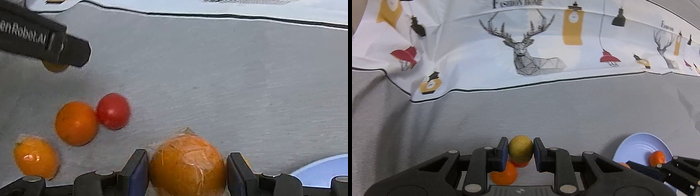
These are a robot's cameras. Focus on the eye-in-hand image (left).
With the gripper opened to 2 inches, will the red tomato seen at (113, 110) fit between the fingers? Write 1 for yes and 0 for no. 1
Based on this photo, what's the distance between the red tomato seen at (113, 110) and the wrapped small orange seen at (35, 156)? Approximately 3.1 inches.
Tell me the distance from the camera to the wrapped small orange seen at (35, 156). Approximately 9.4 inches.
